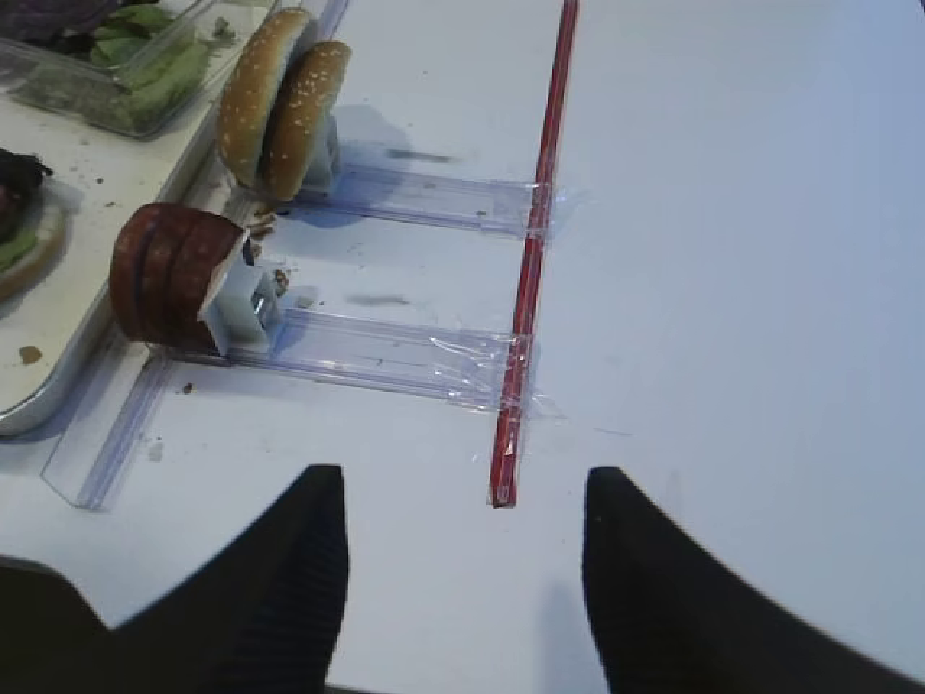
Operator: With zero at the image's left edge, would a horizontal ruler reading at the bun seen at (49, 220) exceed one at the red strip?
Robot: no
Operator: If the camera turned toward the bun and badly overshot, from which edge of the view would the bun leave, right or left?
Robot: right
